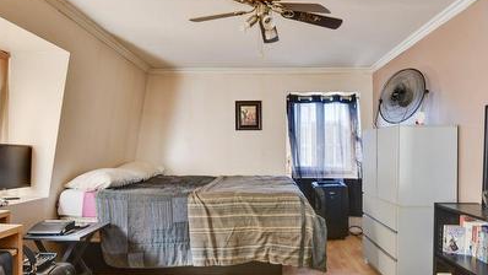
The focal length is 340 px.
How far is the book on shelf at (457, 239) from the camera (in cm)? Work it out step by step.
Opposite edges: (456, 224), (456, 254)
True size: about 20.1 cm
Size in pixels = 254 - 224 = 30 px
Depth = focal length * true size / size in pixels = 340 * 20.1 / 30 = 227.8 cm
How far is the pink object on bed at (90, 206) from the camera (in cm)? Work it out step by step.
Opposite edges: (90, 191), (89, 217)
True size: about 23.6 cm
Size in pixels = sqrt((90 - 89)^2 + (217 - 191)^2) = 26 px
Depth = focal length * true size / size in pixels = 340 * 23.6 / 26 = 308.6 cm
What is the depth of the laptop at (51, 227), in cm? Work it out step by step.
Opposite edges: (29, 229), (75, 227)
True size: about 34.2 cm
Size in pixels = sqrt((75 - 29)^2 + (229 - 227)^2) = 46 px
Depth = focal length * true size / size in pixels = 340 * 34.2 / 46 = 252.8 cm
